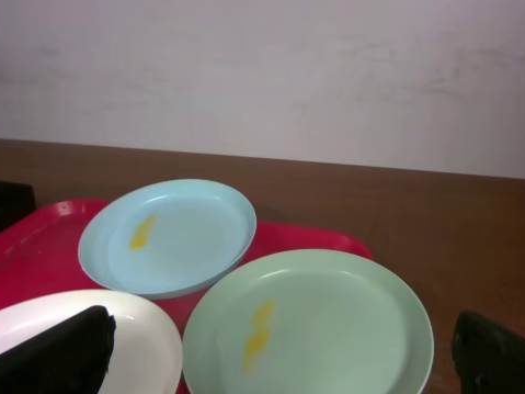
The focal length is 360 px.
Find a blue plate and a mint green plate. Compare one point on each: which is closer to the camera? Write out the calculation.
Blue plate: pixel (166, 240), depth ≈ 40.1 cm
Mint green plate: pixel (309, 324), depth ≈ 29.8 cm
Comparison: 29.8 < 40.1
Answer: mint green plate
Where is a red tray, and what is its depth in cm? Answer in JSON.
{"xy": [22, 267], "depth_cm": 37.4}
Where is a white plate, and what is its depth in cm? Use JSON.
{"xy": [146, 357], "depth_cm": 27.4}
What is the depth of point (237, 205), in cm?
43.0
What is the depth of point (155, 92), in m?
0.629
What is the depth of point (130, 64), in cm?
61.2
